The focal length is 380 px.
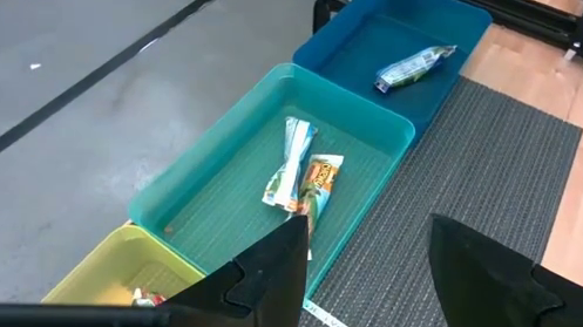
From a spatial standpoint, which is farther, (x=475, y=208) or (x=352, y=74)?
(x=352, y=74)

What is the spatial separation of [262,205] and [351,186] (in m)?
0.105

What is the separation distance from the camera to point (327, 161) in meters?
0.445

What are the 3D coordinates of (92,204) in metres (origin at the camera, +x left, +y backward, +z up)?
(0.689, -1.370, -0.143)

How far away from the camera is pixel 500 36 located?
0.601m

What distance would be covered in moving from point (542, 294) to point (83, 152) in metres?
1.667

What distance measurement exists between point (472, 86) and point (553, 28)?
20.9cm

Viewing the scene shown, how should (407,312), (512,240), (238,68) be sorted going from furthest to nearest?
(238,68)
(512,240)
(407,312)

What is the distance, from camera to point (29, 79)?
1749mm

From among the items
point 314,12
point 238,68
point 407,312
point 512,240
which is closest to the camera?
point 407,312

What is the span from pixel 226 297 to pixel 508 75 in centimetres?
61.3

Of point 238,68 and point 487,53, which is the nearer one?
point 487,53

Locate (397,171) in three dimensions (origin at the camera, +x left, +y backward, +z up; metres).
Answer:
(-0.129, -0.455, -0.010)

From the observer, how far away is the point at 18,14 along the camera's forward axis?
6.624 ft

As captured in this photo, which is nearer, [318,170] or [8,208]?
[318,170]

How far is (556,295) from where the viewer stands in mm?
57

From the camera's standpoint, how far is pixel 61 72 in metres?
1.770

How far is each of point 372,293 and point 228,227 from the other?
0.167 metres

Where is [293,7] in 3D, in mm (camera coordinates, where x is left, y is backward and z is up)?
(-15, -2014, 825)

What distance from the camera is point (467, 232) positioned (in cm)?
8.6

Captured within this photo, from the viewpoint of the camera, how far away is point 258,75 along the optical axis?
67.83 inches

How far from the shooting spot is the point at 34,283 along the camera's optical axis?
1.212 meters

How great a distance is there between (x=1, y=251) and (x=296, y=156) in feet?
4.228
